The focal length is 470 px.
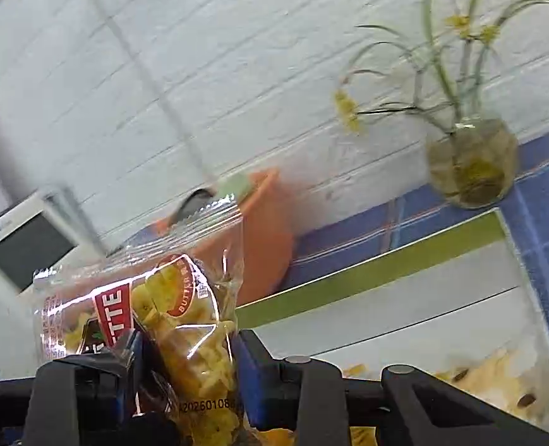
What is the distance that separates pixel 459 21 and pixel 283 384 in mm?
402

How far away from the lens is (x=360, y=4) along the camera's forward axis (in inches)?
20.64

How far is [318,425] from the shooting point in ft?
0.23

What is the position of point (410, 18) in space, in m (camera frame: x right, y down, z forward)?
(0.171, -0.241, 0.513)

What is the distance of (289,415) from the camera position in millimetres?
91

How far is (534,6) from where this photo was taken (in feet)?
1.49

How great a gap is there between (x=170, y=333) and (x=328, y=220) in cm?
55.1

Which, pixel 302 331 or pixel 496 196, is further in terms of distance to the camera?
pixel 496 196

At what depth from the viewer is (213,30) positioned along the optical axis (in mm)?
595

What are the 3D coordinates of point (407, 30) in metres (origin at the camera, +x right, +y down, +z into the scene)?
(0.167, -0.229, 0.521)

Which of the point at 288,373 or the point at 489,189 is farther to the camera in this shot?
the point at 489,189

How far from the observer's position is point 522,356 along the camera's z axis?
175mm

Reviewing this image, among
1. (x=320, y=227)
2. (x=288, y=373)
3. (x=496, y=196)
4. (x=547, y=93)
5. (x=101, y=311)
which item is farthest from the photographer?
(x=320, y=227)

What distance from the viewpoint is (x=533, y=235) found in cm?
36.1

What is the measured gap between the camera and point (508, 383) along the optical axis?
0.556ft

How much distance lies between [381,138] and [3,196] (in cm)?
65.7

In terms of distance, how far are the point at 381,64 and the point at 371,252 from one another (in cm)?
22.3
